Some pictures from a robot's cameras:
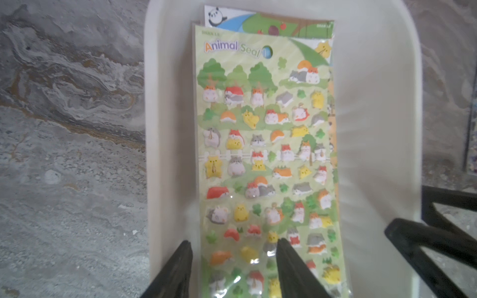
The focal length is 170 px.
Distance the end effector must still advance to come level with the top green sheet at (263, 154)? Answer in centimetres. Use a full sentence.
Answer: For the fingertips to be even with the top green sheet at (263, 154), the arm must advance 3.1 centimeters.
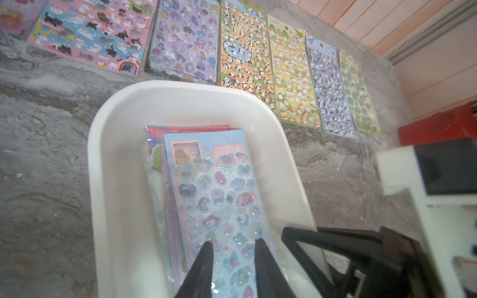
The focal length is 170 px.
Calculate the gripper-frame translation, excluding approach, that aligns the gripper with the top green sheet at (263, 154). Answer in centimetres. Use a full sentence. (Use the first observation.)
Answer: Aligning the claw with the top green sheet at (263, 154) in the gripper's frame takes 1.8 centimeters right and 3.9 centimeters up.
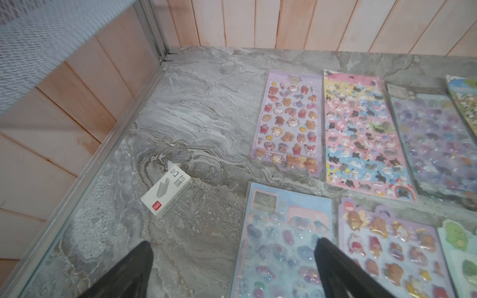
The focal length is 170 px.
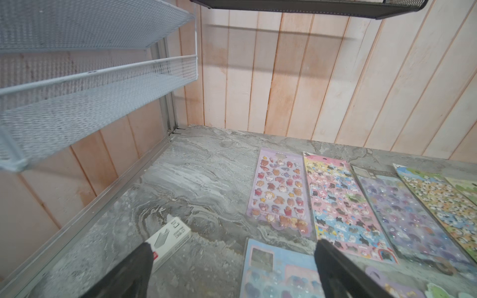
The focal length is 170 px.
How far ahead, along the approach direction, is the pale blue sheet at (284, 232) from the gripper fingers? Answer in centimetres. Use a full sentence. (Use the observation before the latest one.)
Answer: Only counting the approach direction, the pale blue sheet at (284, 232) is forward of the fingertip plane by 6.2 centimeters.
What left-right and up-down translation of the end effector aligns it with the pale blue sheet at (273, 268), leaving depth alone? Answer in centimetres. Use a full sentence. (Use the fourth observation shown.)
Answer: To aim the arm at the pale blue sheet at (273, 268), jog it 4.5 centimeters right and 11.1 centimeters down.
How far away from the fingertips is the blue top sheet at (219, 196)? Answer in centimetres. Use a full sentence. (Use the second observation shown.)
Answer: The blue top sheet at (219, 196) is located 6.9 centimeters from the end effector's fingertips.
